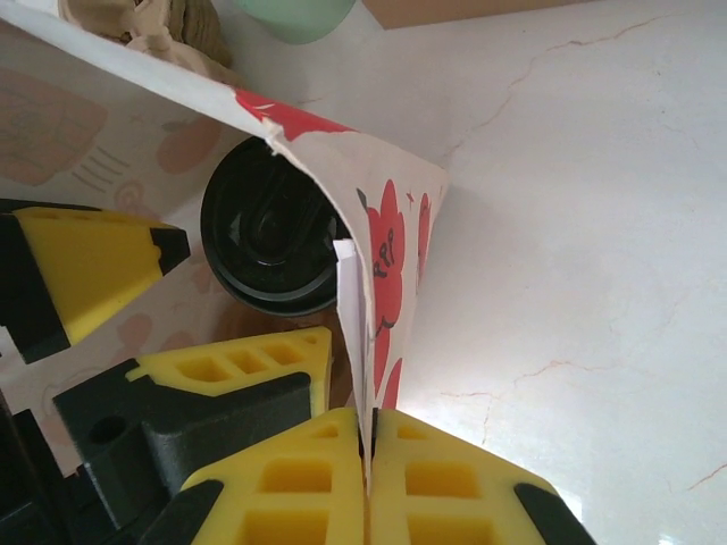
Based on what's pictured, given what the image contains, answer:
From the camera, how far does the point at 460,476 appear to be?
7.1 cm

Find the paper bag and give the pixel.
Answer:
(392, 261)

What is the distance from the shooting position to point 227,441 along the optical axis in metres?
0.086

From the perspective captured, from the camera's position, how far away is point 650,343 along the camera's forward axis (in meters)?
0.274

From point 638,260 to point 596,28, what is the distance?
15.0 centimetres

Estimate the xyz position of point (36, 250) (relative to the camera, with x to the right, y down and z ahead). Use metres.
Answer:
(-0.118, -0.008, 0.160)

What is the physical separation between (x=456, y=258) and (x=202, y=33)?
0.863ft

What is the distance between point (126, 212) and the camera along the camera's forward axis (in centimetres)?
20.5

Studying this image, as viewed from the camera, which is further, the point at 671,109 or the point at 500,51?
the point at 500,51

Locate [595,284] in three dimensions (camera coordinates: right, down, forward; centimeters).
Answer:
(15.1, 0.8, 28.6)

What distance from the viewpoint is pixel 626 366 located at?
280mm

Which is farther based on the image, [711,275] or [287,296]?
[711,275]

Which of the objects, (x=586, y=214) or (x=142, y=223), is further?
(x=586, y=214)

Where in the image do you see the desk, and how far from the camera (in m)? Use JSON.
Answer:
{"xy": [568, 170], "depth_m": 0.292}

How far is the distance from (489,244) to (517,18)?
0.510 feet

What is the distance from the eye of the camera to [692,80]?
0.262 m

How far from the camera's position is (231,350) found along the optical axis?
0.353ft

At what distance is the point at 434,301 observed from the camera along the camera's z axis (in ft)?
1.087

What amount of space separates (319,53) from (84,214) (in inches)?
10.20
